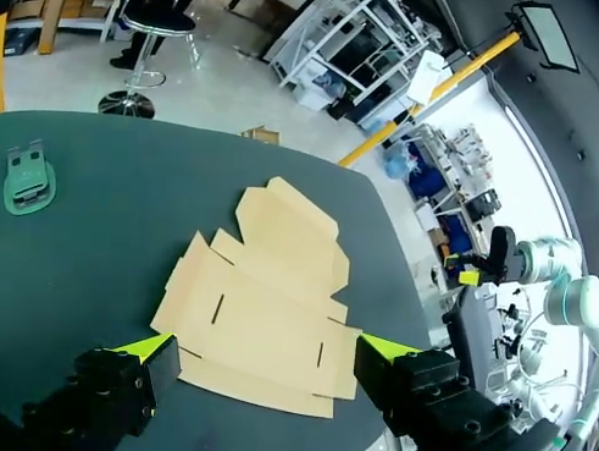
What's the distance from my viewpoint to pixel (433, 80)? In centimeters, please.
Pixel (433, 80) sits about 81.3 centimeters away.
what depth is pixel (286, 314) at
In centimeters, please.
Its depth is about 37.5 centimeters.
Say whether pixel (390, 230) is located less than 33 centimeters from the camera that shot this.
no
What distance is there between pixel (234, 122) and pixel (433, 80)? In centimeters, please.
Looks like 147.9 centimeters.
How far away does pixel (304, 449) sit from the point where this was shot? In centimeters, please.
Pixel (304, 449) sits about 27.7 centimeters away.
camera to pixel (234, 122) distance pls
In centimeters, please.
The depth is 184.8 centimeters.
